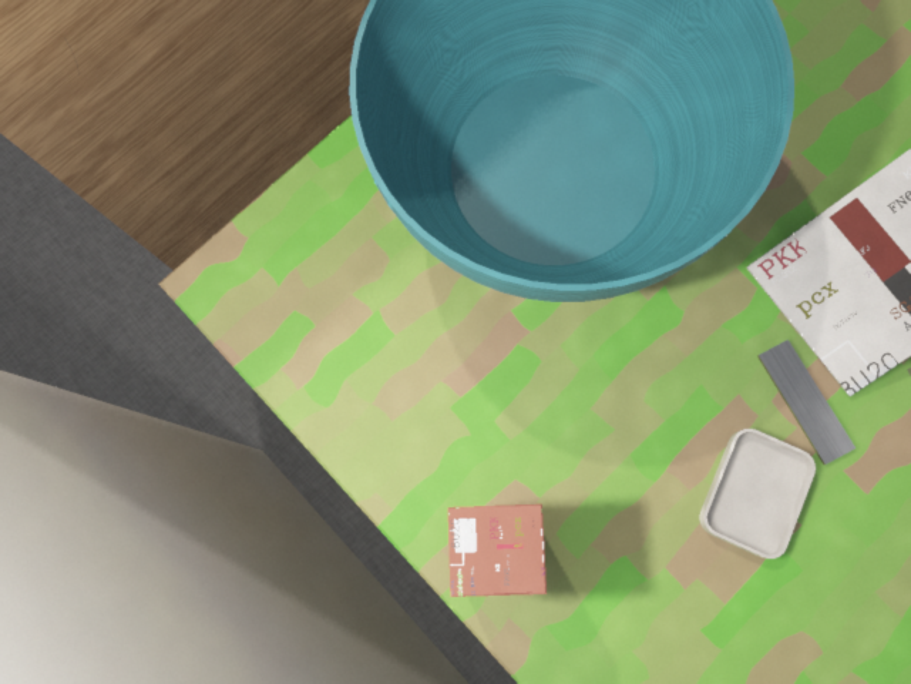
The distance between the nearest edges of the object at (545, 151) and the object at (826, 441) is 100 millimeters.
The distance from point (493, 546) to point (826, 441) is 269 millimeters.
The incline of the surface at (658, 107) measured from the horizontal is 52 degrees.
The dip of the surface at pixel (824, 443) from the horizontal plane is 1 degree.
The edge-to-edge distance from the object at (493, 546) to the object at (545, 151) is 113 millimeters.
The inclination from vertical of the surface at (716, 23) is 14 degrees.
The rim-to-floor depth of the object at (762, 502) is 10 millimeters.
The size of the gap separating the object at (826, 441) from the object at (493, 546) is 186 millimeters.
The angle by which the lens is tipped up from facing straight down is 12 degrees.
